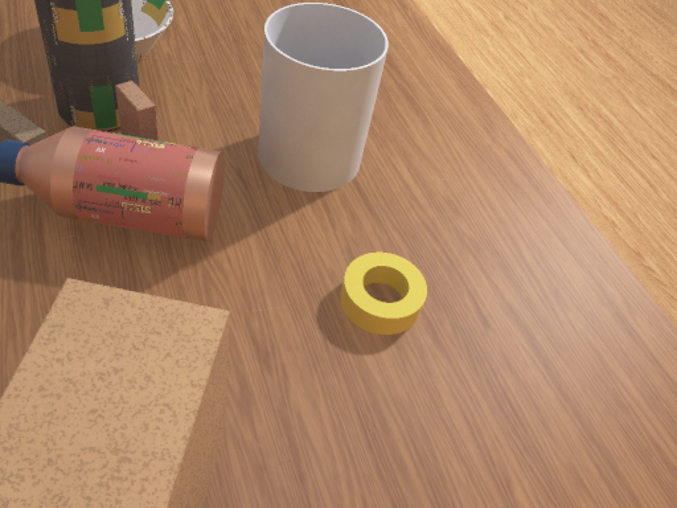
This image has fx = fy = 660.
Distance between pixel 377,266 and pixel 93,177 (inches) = 8
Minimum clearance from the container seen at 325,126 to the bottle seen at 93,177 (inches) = 2
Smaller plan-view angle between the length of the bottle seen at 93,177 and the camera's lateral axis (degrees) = 5
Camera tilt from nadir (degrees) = 42
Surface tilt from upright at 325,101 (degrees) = 1
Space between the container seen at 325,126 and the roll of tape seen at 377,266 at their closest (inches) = 3
